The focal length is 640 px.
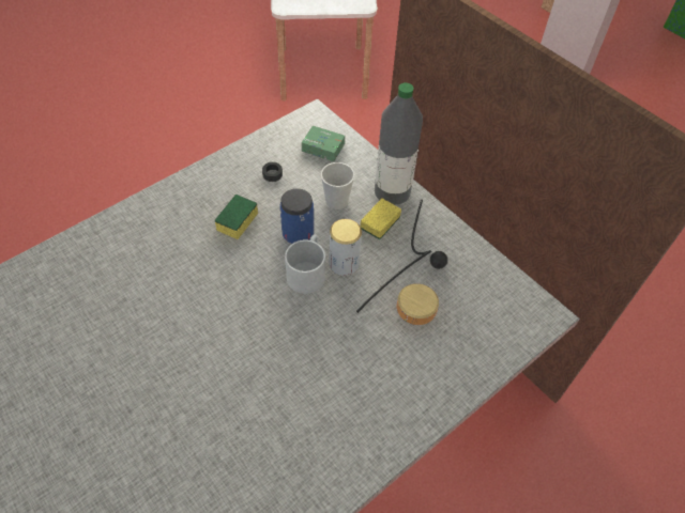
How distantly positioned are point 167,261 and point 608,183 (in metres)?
1.017

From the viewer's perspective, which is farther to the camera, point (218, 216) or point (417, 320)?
point (218, 216)

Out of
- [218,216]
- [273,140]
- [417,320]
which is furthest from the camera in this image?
[273,140]

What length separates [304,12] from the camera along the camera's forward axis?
264.7 cm

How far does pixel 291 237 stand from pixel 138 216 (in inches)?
14.51

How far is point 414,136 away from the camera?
4.469ft

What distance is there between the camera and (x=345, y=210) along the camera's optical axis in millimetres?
1514

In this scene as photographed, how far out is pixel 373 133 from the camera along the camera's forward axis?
2.897 meters

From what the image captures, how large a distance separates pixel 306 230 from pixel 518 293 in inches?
18.80

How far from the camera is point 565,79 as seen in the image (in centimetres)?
143.4

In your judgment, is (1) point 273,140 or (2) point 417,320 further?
(1) point 273,140

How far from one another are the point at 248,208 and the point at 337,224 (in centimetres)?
24.4

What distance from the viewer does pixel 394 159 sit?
4.618ft

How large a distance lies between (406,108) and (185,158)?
1.669m

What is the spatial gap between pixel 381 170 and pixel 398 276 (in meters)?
0.246

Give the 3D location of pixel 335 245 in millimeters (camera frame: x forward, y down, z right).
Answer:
(1321, -23, -14)

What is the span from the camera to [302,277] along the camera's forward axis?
132.4 cm

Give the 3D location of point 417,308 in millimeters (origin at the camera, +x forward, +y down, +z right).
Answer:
(1318, 106, 154)

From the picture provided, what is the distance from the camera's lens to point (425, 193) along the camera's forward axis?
1550 millimetres

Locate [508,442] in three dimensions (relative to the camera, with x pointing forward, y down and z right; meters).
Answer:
(2.065, 0.597, 0.532)

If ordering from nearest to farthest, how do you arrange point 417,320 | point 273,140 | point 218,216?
point 417,320
point 218,216
point 273,140

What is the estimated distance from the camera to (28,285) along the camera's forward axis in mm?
1367
